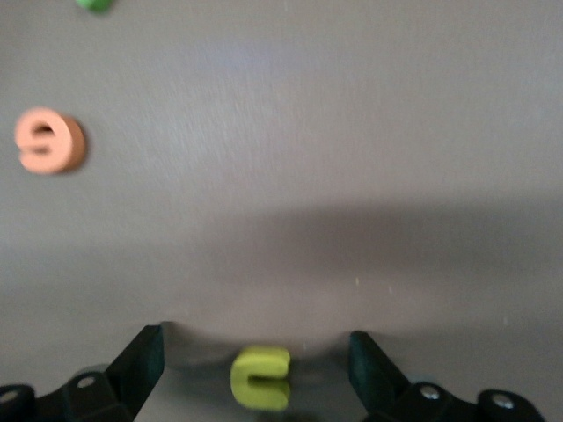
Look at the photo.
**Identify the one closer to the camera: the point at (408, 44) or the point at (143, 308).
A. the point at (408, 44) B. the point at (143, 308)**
A.

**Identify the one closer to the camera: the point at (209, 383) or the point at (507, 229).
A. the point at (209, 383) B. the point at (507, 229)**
B.

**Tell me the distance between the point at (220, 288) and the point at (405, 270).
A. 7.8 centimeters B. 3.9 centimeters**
A.

